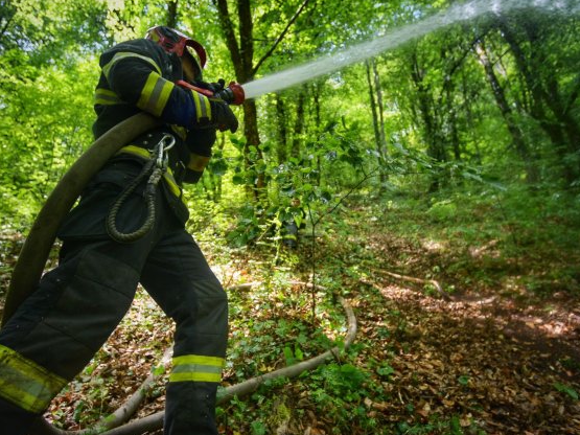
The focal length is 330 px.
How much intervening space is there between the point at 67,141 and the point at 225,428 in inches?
445

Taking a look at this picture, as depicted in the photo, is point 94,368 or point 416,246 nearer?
point 94,368

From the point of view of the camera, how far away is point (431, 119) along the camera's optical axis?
1599cm

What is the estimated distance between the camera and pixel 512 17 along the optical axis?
858 centimetres

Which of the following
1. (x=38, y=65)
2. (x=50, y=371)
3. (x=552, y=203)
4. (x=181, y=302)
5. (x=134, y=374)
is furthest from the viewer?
(x=38, y=65)

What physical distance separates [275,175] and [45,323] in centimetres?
267

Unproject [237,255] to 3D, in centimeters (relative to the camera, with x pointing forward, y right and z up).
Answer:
(726, -118, -87)

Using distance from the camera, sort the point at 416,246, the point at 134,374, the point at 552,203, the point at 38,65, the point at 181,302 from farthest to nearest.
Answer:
1. the point at 38,65
2. the point at 416,246
3. the point at 552,203
4. the point at 134,374
5. the point at 181,302

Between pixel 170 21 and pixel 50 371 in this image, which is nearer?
pixel 50 371

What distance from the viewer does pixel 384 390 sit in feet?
11.0

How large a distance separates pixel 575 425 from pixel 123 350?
16.6 ft

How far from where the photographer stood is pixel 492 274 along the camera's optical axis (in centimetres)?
727

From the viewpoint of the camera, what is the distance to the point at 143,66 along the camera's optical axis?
2.25m

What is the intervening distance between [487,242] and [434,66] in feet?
36.0

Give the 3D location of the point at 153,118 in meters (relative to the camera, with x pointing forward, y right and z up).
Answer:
(2.40, -1.00, 0.71)

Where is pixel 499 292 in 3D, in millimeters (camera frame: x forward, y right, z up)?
(6521, 4135, -1500)

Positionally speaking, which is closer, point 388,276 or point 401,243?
point 388,276

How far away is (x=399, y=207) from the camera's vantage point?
13326 mm

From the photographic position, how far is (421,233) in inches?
418

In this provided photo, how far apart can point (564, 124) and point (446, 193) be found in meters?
2.95

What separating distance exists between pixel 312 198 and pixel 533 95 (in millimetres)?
9281

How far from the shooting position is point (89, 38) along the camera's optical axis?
47.1 feet

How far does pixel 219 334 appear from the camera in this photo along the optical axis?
7.53ft
